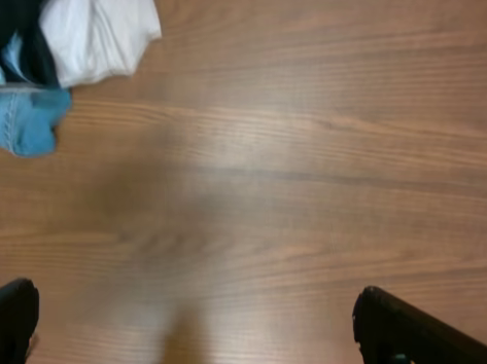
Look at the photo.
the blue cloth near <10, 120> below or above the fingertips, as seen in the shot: Above.
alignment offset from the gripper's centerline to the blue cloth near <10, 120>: Left 8in / down 1in.
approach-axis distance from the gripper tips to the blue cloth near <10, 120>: 11in.
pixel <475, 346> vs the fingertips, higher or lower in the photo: Lower.
